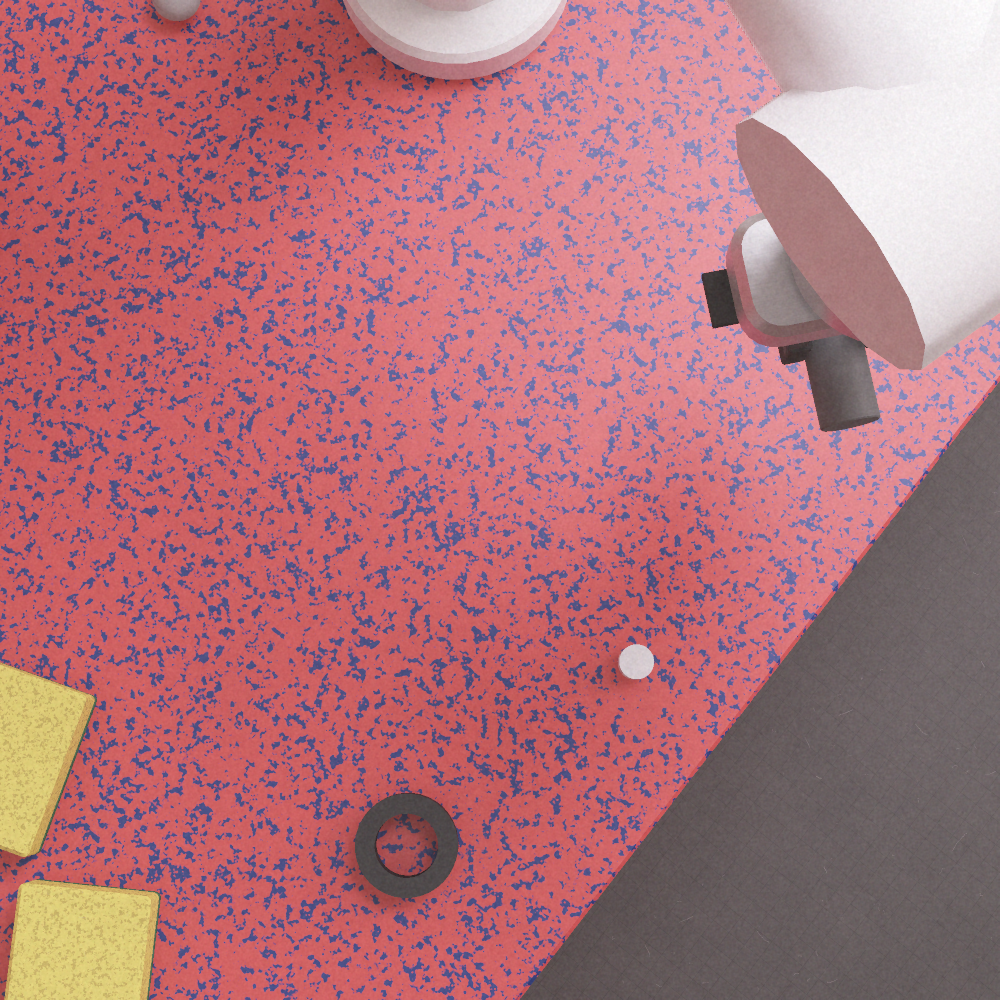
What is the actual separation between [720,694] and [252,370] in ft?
0.972

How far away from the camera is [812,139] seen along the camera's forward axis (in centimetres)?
63.1

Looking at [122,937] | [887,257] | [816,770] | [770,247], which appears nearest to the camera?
[887,257]

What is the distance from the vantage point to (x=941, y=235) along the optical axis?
0.626 meters

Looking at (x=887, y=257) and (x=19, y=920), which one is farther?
(x=19, y=920)

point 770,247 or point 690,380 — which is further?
point 690,380

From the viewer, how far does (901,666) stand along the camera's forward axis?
180.2 cm

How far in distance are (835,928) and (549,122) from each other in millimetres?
884

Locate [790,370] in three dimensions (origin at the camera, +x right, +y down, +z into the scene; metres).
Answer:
(0.152, -0.068, 1.126)

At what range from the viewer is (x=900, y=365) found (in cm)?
68.2

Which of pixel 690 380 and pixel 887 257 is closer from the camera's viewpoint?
pixel 887 257

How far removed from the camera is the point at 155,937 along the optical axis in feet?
3.573

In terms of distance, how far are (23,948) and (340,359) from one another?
33.8cm

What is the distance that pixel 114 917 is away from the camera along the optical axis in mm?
1059

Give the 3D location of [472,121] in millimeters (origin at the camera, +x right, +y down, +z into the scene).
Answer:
(-15, -201, 1139)

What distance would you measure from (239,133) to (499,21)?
151mm

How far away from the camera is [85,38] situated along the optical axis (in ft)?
3.750

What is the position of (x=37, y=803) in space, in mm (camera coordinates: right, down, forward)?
(-230, 151, 1067)

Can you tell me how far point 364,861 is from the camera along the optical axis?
1.078m

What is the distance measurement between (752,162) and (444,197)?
46.8 cm

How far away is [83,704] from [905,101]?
0.594 m

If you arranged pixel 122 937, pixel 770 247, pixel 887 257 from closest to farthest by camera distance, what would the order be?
pixel 887 257 → pixel 770 247 → pixel 122 937

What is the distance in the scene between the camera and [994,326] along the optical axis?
44.44 inches
